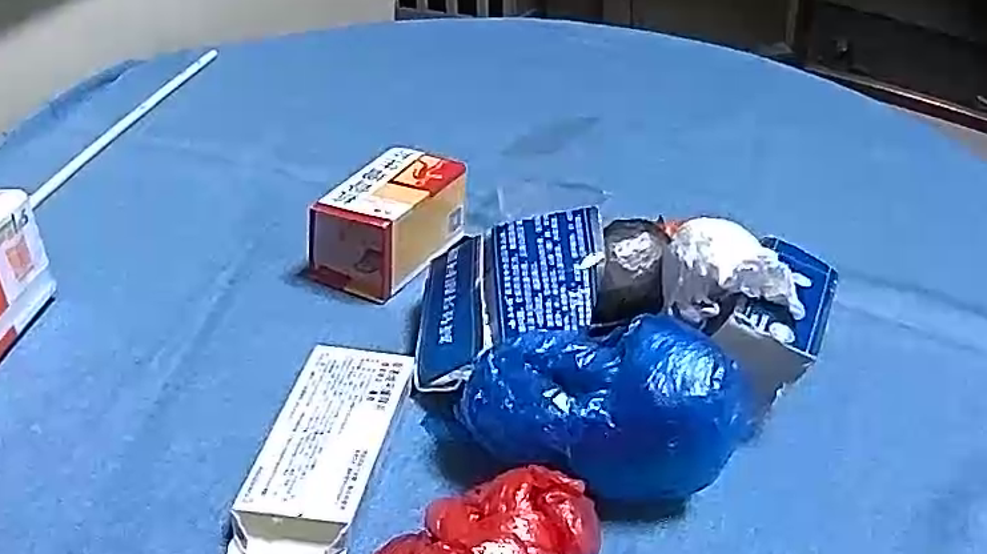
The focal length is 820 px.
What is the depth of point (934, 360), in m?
0.36
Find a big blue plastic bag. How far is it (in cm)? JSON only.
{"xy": [645, 413], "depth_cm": 27.4}
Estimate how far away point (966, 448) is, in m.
0.31
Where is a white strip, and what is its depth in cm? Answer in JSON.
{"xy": [208, 59], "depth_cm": 75.7}
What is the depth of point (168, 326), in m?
0.41
